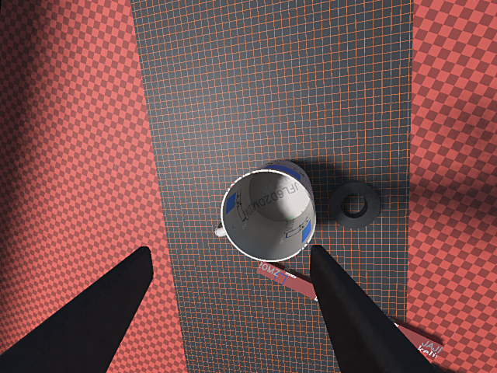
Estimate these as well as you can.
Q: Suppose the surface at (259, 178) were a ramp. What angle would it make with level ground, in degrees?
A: 0°
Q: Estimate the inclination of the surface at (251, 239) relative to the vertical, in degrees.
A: 0°
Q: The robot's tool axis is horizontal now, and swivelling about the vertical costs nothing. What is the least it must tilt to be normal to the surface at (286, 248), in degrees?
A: 0°
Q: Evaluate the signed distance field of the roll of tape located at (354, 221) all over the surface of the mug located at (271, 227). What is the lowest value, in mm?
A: 22 millimeters
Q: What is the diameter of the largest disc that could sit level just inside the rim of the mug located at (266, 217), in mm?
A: 88 millimeters
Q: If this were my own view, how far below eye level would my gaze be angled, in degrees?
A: 73°
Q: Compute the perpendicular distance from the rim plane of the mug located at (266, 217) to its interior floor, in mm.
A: 114 millimeters
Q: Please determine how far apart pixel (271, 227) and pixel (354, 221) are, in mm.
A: 105 millimeters
